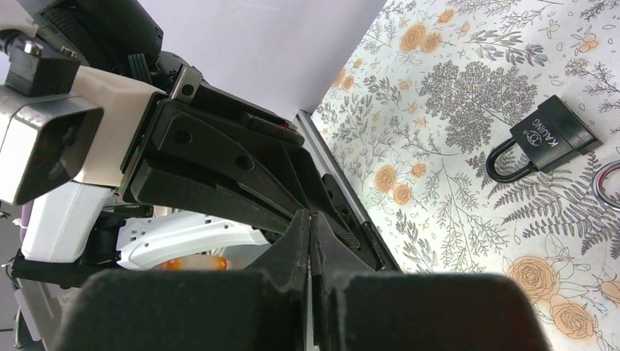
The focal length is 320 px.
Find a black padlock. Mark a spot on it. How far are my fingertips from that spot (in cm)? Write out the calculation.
Where the fingertips would meet: pixel (311, 218), depth: about 14.9 cm
Black padlock: pixel (554, 138), depth: about 27.5 cm
Forward = object depth - fingertip depth = 27.5 - 14.9 = 12.6 cm
Right of the fingertips: about 21.3 cm
Down from the fingertips: about -5.4 cm
Distance = sqrt(forward^2 + right^2 + down^2) = sqrt(12.6^2 + 21.3^2 + (-5.4)^2) = 25.3 cm
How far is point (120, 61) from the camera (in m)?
0.186
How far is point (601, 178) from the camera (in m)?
0.264
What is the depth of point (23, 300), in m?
0.457
